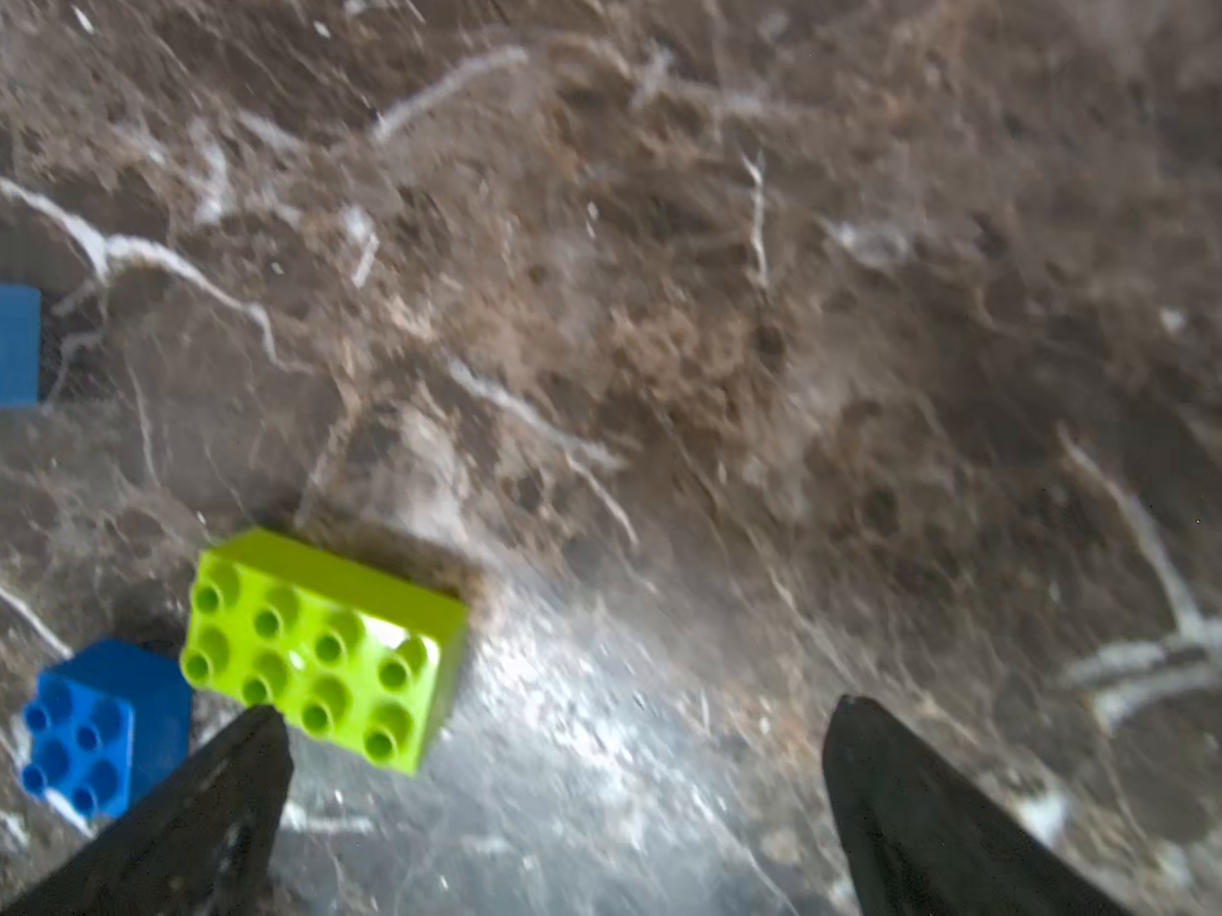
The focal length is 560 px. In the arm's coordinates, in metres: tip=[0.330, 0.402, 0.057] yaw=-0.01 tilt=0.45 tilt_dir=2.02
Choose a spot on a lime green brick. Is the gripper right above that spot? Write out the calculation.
Lime green brick: at (315, 635)
Going straight down, the gripper lands at: (601, 623)
Gap right in the image ≈ -0.063 m
Gap up in the image ≈ 0.000 m
Image right, in the arm's axes = (cos(yaw), sin(yaw)) = (cos(-0.01), sin(-0.01)) = (1.000, -0.010)
Image up, in the arm's axes = (-sin(yaw), cos(yaw)) = (0.010, 1.000)
Move = gap right × image right + gap up × image up = -0.063 × (1.000, -0.010) + 0.000 × (0.010, 1.000) = (-0.063, 0.001) m
New position = tip + move = (0.330, 0.402) + (-0.063, 0.001) = (0.267, 0.403) m
Length of the move = √((-0.063)² + 0.001²) = 0.063 m
Lined up (within 0.02 m)? 0.063 ≥ 0.02, so no
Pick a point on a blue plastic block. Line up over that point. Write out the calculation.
Blue plastic block: at (109, 709)
Going straight down, the gripper lands at: (601, 623)
Gap right in the image ≈ -0.127 m
Gap up in the image ≈ -0.026 m
Image right, in the arm's axes = (cos(yaw), sin(yaw)) = (cos(-0.01), sin(-0.01)) = (1.000, -0.010)
Image up, in the arm's axes = (-sin(yaw), cos(yaw)) = (0.010, 1.000)
Move = gap right × image right + gap up × image up = -0.127 × (1.000, -0.010) + (-0.026) × (0.010, 1.000) = (-0.127, -0.025) m
New position = tip + move = (0.330, 0.402) + (-0.127, -0.025) = (0.203, 0.377) m
Length of the move = √((-0.127)² + (-0.025)²) = 0.129 m
Lined up to begin with (within 0.02 m)? 0.129 ≥ 0.02, so no
